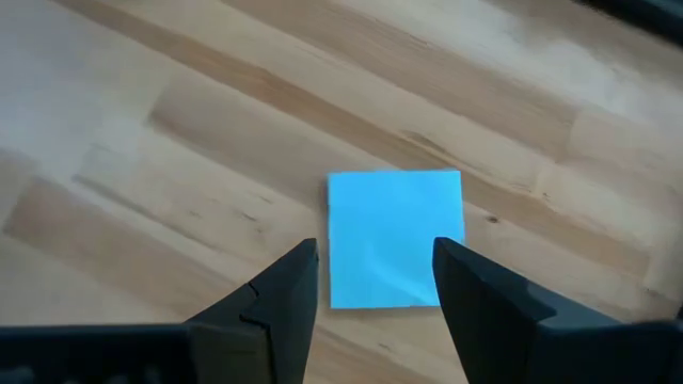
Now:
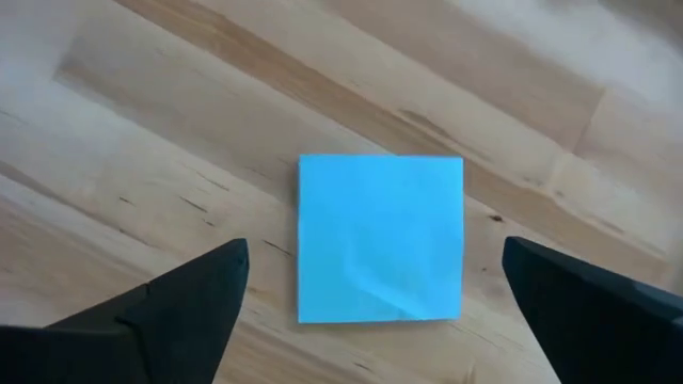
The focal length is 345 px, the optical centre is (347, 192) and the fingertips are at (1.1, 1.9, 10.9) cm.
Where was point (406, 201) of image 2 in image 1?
[414, 207]
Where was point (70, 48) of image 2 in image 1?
[158, 101]
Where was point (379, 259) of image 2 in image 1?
[395, 255]
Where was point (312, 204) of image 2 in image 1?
[340, 212]
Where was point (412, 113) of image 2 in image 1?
[416, 136]
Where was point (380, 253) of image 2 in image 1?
[395, 250]
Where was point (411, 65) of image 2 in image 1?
[413, 98]
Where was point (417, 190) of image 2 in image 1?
[423, 198]
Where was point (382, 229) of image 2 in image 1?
[396, 231]
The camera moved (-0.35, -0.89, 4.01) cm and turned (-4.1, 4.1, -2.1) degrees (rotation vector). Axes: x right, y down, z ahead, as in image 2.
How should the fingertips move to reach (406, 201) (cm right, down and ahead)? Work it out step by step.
Match in image 1: (414, 207)
Lens distortion: small
Without the rotation = (414, 207) rotated by (4.1, -4.1, 2.1) degrees = (389, 184)
Parallax in x = 389 − 406 = -17 px
Pixels from centre = 389 − 347 = 42 px
Depth = (focal length × move right − pixels from centre × move ahead) / parallax = (345 × (-0.35) − 42 × 4.01) / (-17) = (-120.75 − 168.42) / (-17) = -289.17 / (-17) = 17.0 cm
Right of the camera = (x − centre x) × depth / focal length = (406 − 347) × 17.0 / 345 = 2.9 cm
Down from the camera = (y − centre y) × depth / focal length = (201 − 192) × 17.0 / 345 = 0.4 cm
From the fingertips = (right, down, depth) − fingertips = (2.9, 0.4, 17.0) − (1.1, 1.9, 10.9) = (1.8, -1.5, 6.1) cm
Between the fingers? no
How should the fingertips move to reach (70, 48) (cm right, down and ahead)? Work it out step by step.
Match in image 1: (158, 101)
Lens distortion: small
Without the rotation = (158, 101) rotated by (4.1, -4.1, 2.1) degrees = (124, 61)
Parallax in x = 124 − 70 = 54 px
Pixels from centre = 124 − 347 = -223 px
Depth = (focal length × move right − pixels from centre × move ahead) / parallax = (345 × (-0.35) − (-223) × 4.01) / 54 = (-120.75 − (-894.23)) / 54 = 773.48 / 54 = 14.3 cm
Right of the camera ≈ -11.7 cm
Down from the camera ≈ -6.1 cm
From the fingertips = (right, down, depth) − fingertips = (-11.7, -6.1, 14.3) − (1.1, 1.9, 10.9) = (-12.8, -8.0, 3.4) cm
Between the fingers? no
